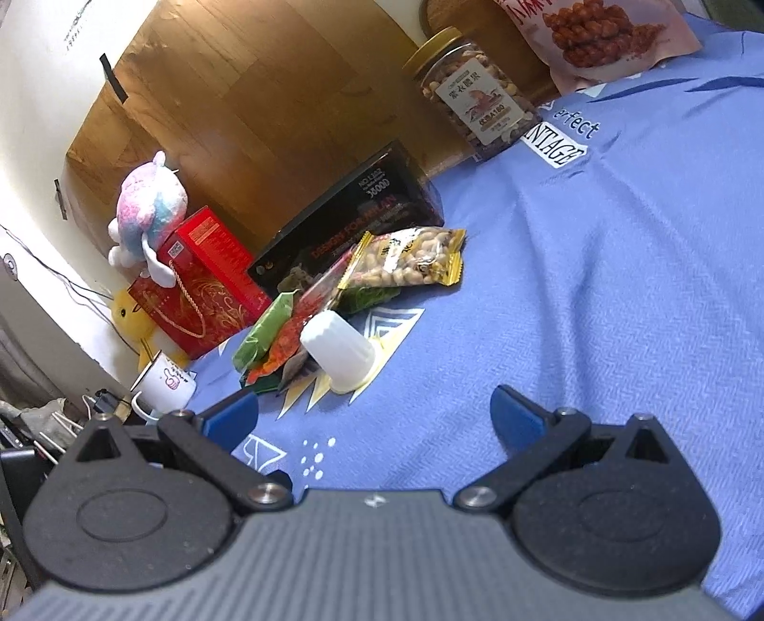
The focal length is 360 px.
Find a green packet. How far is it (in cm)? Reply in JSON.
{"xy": [258, 341], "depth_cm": 29.9}
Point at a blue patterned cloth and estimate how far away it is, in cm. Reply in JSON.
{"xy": [611, 290], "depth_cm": 13.4}
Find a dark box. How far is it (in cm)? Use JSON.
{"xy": [388, 195], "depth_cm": 30.8}
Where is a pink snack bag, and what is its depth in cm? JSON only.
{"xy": [590, 42], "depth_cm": 24.9}
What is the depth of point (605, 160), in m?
0.19
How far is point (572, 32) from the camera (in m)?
0.26
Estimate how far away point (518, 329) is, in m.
0.17
